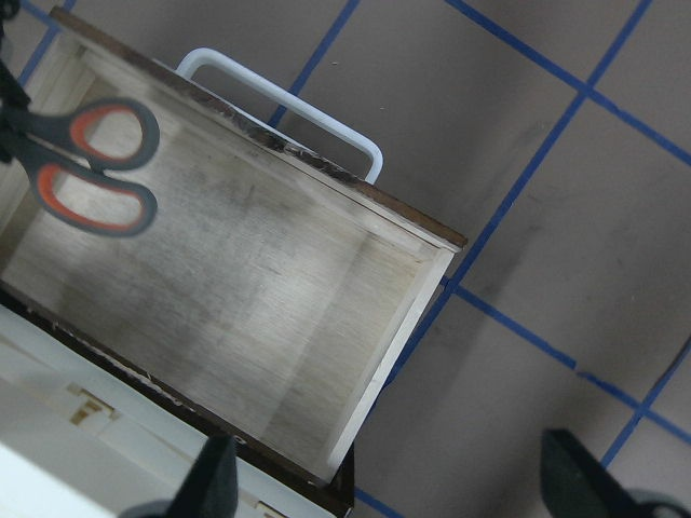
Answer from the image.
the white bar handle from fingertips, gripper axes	Left 0.123 metres / up 0.181 metres / forward 0.230 metres.
